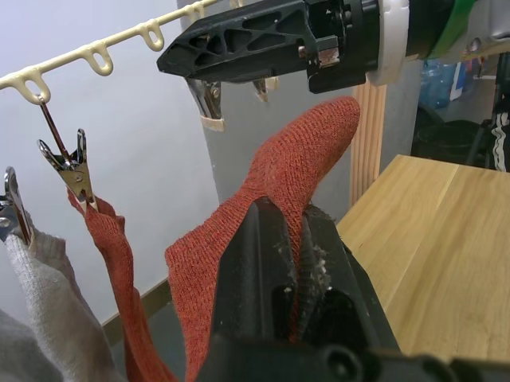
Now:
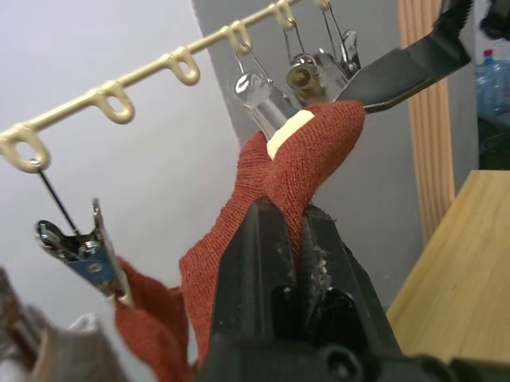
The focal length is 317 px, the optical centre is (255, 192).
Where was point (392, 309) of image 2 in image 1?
hidden
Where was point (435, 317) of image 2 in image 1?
hidden
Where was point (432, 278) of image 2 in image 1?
[345, 238]
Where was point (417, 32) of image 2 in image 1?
hidden
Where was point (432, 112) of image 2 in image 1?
[371, 99]
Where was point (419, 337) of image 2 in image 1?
hidden
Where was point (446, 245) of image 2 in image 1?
[362, 213]
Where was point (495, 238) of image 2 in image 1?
[399, 211]
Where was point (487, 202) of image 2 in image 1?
[401, 183]
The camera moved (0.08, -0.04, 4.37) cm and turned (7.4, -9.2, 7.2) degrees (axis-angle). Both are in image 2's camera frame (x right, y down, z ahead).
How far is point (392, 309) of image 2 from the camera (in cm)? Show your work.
In image 1: hidden, so can't triangulate
Estimated depth ≈ 34.2 cm
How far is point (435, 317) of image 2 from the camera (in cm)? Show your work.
In image 1: hidden, so can't triangulate
Estimated depth ≈ 31.3 cm
